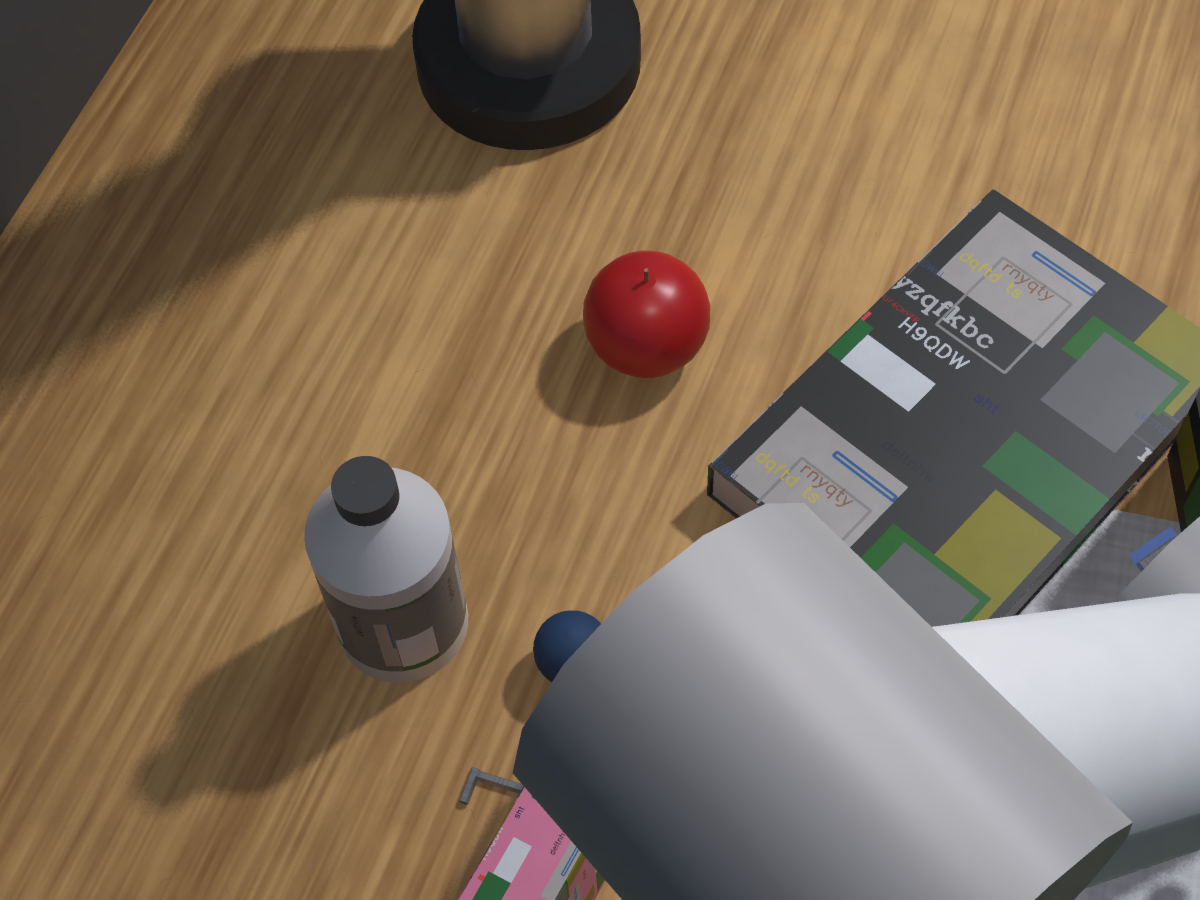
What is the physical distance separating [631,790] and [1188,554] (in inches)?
10.70

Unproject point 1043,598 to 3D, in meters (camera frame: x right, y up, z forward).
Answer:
(0.234, -0.078, 0.988)

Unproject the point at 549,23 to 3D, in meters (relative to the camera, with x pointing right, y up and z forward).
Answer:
(-0.029, 0.248, 1.090)

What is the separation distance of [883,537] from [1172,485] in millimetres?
173

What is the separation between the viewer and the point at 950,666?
0.458 meters

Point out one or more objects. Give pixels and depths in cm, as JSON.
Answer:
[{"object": "hex key", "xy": [486, 779], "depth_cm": 94.3}, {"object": "bottle", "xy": [387, 570], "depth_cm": 87.8}]

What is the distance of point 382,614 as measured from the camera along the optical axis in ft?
2.954

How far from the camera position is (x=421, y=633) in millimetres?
931

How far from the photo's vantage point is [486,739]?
959 millimetres

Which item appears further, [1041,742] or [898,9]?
[898,9]

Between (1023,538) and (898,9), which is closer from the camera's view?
(1023,538)

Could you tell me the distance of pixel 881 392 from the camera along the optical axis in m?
1.013

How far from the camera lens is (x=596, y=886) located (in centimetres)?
90.3

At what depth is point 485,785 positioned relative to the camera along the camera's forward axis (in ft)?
3.105

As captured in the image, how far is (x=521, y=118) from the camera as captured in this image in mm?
1115

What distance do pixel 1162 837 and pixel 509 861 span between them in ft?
1.201

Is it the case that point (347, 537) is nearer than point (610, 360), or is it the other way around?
point (347, 537)

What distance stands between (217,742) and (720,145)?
0.467 meters
